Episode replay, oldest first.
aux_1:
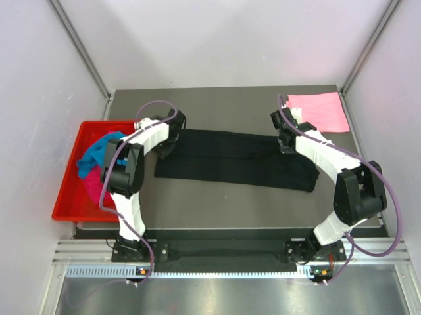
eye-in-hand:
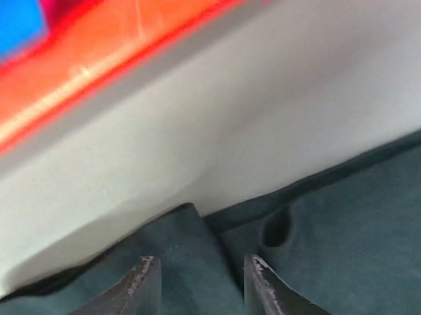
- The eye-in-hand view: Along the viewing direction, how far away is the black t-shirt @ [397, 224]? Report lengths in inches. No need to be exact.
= 6
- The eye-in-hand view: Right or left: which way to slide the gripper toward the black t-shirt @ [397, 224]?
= right
